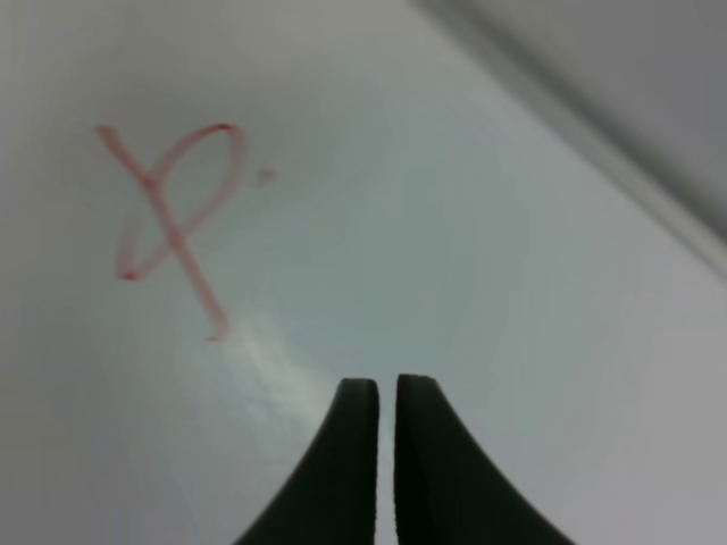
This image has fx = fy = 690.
<question>What is the depth value of the red notes seen at (170, 221)?</question>
<answer>0.352 meters or so.</answer>
<question>distance from point (646, 344) to the red notes seen at (170, 221)?</question>
<answer>They're about 0.271 meters apart.</answer>
<question>Depth reading at point (527, 261)?</question>
<answer>0.394 meters or so.</answer>
<question>How much is the distance from point (57, 36) to point (527, 261)?</question>
<answer>It comes to 0.281 meters.</answer>
<question>What depth would a depth sensor at the camera report for point (426, 199)?</question>
<answer>That's 0.389 meters.</answer>
<question>How far apart are point (311, 294) and point (508, 52) in real space, point to point?</question>
<answer>About 0.200 meters, straight-line.</answer>
<question>Point (508, 52) — depth?</question>
<answer>I'd say 0.429 meters.</answer>
